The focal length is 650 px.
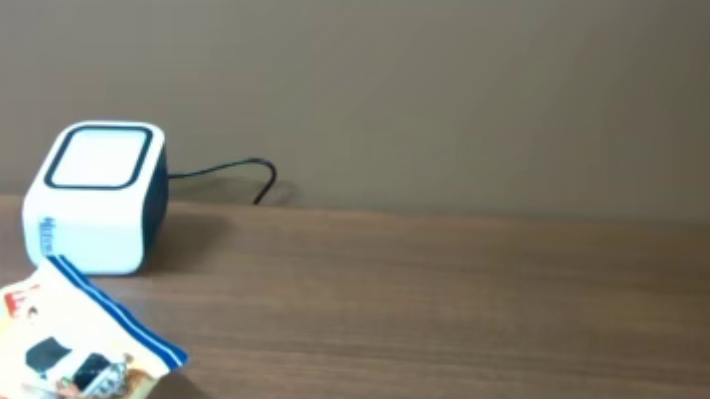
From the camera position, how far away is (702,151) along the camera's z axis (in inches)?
23.52

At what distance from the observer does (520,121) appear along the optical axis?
23.66 inches

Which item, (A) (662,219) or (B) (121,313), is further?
(A) (662,219)

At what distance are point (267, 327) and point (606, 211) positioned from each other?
1.198 ft

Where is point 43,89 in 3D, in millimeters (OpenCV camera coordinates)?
(-290, -102, 626)

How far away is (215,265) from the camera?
527mm

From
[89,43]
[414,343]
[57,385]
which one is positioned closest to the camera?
[57,385]

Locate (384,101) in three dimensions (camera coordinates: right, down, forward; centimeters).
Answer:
(2.8, -9.0, 60.4)

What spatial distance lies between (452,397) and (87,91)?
17.63 inches

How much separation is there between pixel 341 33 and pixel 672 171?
0.337 meters

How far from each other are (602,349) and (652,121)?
10.27 inches

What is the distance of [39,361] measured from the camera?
0.342m

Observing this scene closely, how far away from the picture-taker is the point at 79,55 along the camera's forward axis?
0.610m

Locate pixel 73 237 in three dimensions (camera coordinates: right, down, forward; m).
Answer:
(-0.209, 0.029, 0.494)

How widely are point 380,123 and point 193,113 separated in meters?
0.175

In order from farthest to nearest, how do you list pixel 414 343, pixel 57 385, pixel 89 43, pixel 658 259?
pixel 89 43
pixel 658 259
pixel 414 343
pixel 57 385

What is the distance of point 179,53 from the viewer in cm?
60.2

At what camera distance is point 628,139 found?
599 millimetres

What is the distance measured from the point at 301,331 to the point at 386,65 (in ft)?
0.871

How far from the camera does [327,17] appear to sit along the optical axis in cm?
58.0

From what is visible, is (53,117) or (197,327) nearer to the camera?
(197,327)

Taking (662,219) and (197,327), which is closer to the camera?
(197,327)

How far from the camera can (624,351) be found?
427 millimetres
